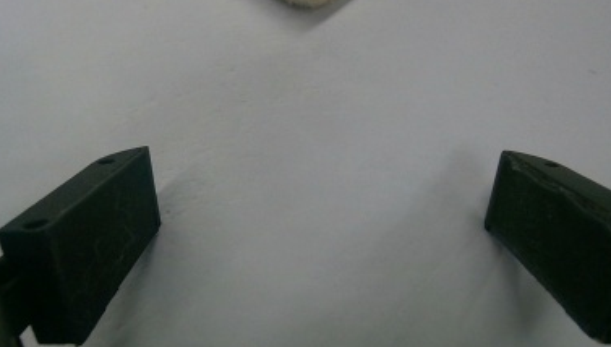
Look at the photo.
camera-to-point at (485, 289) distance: 9.4 cm
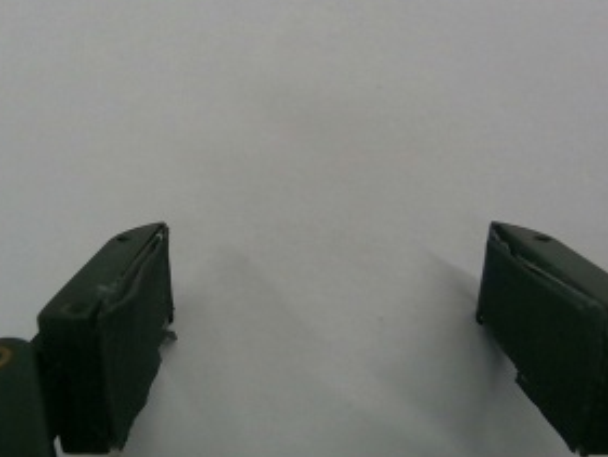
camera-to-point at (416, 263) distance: 11.4 cm
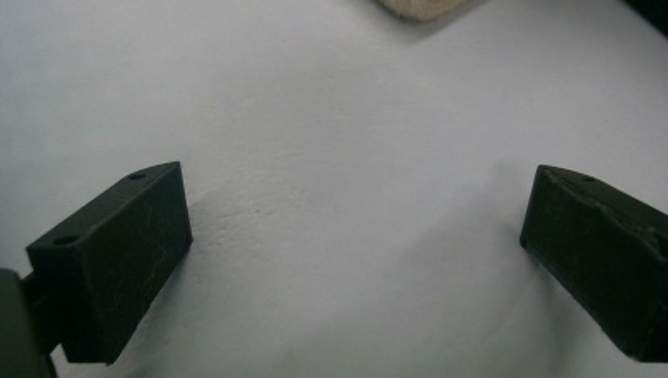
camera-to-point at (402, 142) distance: 11.2 cm
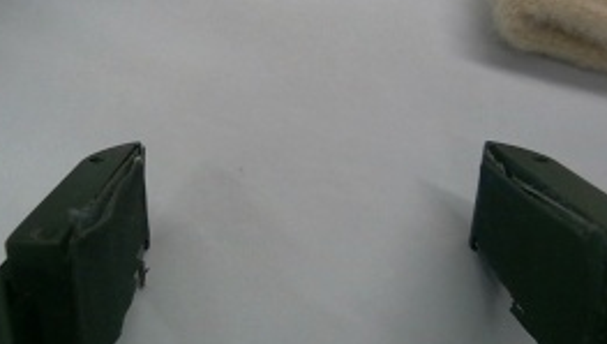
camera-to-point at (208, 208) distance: 11.1 cm
